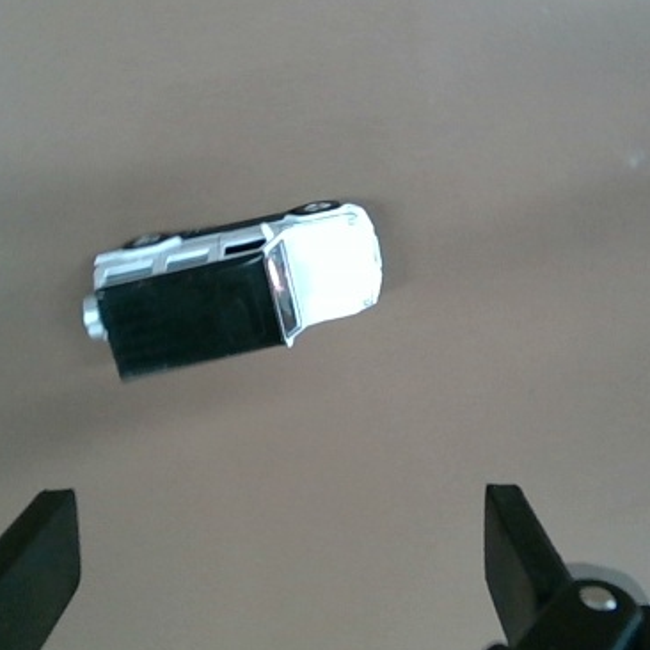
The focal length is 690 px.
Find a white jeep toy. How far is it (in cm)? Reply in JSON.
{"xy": [238, 295], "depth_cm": 28.6}
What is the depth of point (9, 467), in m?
0.344
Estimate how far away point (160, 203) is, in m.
0.320
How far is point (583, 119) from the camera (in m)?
0.332
